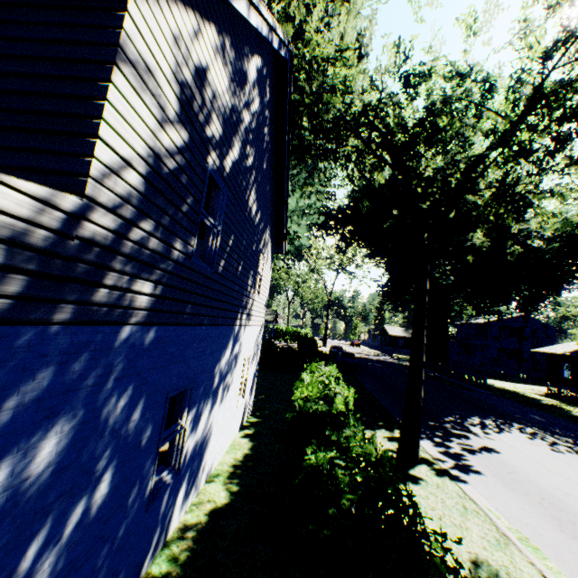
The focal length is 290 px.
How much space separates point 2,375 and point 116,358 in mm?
1104

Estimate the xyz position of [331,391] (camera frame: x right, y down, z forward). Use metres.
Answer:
(1.10, 2.63, 7.41)

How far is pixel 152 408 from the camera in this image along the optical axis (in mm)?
3725

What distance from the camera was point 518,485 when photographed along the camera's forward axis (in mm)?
8422

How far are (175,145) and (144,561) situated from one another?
18.4 feet

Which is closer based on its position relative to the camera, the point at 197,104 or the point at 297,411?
the point at 197,104

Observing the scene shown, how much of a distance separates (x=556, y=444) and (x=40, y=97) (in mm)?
19500

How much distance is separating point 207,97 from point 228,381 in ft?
20.2

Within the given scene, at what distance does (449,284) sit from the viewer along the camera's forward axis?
129ft

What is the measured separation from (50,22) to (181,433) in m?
5.35

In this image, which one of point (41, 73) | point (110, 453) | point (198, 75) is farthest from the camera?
point (198, 75)

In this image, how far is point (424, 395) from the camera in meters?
20.7

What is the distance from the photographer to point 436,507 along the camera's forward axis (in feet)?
21.5

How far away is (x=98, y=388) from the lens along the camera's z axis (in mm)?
2693

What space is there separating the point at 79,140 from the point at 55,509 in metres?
3.01

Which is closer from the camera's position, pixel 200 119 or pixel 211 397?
pixel 200 119

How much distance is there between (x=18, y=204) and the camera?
5.84ft

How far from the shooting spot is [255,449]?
27.8 feet

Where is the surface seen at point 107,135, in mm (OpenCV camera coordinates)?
(-1519, -1285, 2412)

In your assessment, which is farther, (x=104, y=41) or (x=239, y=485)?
(x=239, y=485)

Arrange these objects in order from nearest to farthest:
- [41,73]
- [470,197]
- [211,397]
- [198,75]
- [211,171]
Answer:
[41,73]
[198,75]
[211,171]
[211,397]
[470,197]

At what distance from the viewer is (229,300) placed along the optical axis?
665 centimetres

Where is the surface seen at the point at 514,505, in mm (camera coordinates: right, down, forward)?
(5689, 5461, 7297)
